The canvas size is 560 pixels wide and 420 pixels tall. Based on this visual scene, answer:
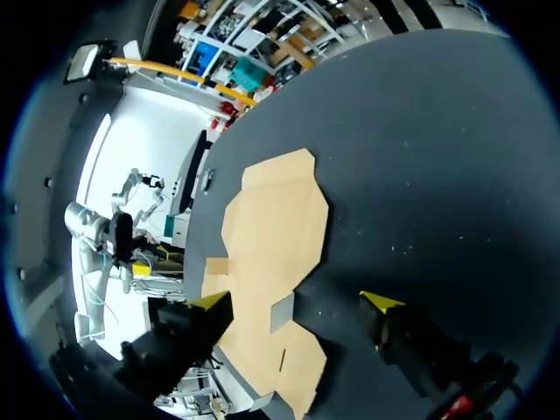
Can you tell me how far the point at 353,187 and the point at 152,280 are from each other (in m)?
2.047

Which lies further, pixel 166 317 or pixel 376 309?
pixel 376 309

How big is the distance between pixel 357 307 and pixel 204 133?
156.1 cm

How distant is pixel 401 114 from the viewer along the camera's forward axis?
0.143m

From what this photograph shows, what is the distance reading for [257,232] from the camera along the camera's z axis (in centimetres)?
28.7

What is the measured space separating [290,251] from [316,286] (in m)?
0.055

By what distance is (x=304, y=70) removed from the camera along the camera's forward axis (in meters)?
1.707

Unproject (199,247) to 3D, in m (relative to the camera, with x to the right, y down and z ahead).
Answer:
(-0.310, 0.073, 0.546)

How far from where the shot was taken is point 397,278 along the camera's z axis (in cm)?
13.0

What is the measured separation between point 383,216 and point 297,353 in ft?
0.607

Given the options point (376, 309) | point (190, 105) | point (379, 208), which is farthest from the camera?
point (190, 105)

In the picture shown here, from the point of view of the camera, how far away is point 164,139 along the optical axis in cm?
238.7

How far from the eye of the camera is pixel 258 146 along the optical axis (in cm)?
35.3

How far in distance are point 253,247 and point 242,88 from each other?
10.240 feet

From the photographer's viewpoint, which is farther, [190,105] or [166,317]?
[190,105]

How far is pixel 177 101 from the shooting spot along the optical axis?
92.25 inches

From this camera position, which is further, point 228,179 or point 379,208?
point 228,179

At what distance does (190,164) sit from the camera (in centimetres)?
118.8

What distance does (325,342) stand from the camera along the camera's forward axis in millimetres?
166

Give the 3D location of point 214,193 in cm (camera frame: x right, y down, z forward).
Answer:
(-23.4, -9.3, 50.8)

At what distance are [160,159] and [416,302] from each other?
3.516m

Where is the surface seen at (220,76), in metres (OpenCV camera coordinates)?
(-1.139, -2.313, 1.986)

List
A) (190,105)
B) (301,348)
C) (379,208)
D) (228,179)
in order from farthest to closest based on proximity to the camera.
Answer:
1. (190,105)
2. (228,179)
3. (301,348)
4. (379,208)
